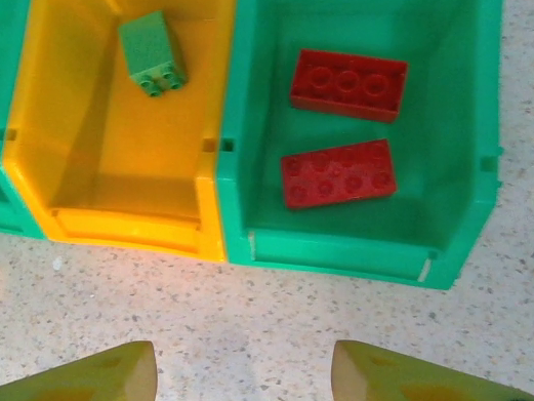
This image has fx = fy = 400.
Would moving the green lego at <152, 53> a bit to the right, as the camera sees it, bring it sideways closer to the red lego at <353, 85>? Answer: yes
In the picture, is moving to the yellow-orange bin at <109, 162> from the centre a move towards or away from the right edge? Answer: away from
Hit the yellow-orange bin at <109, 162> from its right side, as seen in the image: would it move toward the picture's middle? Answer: no
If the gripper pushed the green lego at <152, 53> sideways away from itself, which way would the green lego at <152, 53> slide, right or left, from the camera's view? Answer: left
